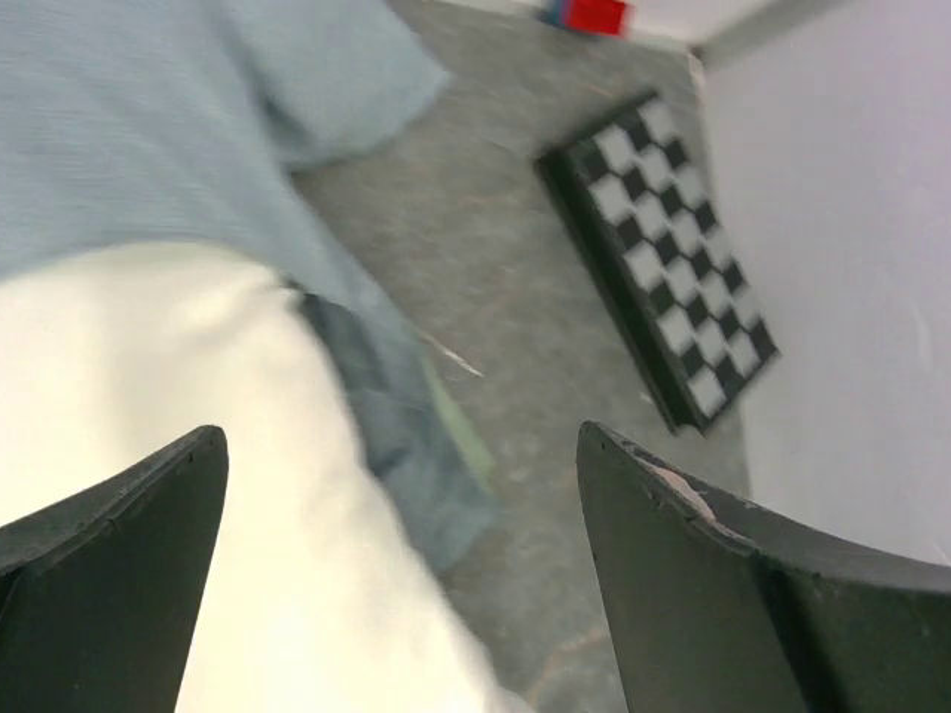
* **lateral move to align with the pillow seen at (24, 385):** Left 5.5 inches.
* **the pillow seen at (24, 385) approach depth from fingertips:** 2.5 inches.
